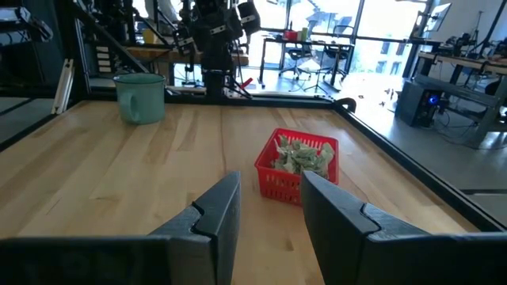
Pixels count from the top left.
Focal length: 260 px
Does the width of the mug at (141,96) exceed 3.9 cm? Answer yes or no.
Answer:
yes
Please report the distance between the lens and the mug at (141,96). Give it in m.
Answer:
about 0.549 m
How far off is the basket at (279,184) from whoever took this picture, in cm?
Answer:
about 35.7 cm
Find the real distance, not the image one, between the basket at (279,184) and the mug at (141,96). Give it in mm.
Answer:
about 369 mm
